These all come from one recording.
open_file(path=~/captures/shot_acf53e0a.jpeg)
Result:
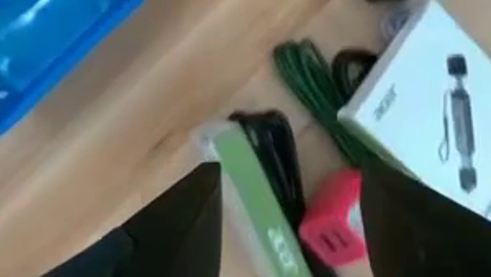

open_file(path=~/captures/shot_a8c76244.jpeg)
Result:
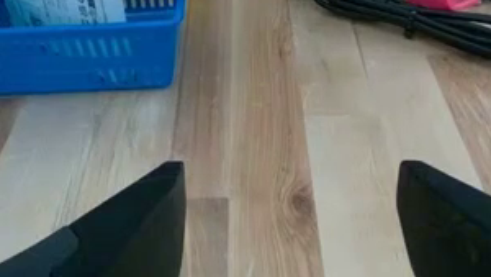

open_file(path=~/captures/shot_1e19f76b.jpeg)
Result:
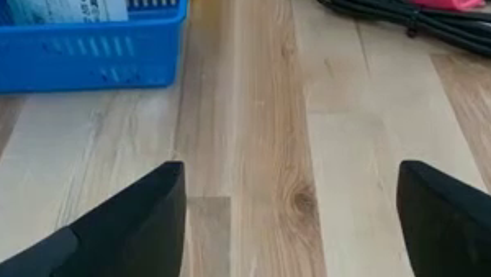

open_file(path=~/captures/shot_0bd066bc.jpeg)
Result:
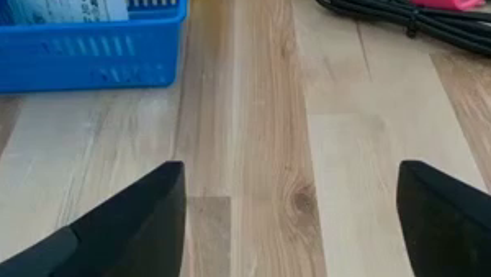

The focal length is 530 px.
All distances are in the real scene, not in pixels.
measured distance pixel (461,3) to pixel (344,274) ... 21.5 centimetres.
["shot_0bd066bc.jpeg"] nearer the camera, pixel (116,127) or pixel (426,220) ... Pixel (426,220).
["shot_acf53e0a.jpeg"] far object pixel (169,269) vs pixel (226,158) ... Pixel (226,158).
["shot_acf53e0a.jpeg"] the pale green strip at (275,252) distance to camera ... 23.8 centimetres.
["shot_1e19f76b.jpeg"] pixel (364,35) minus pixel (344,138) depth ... 6.9 centimetres.
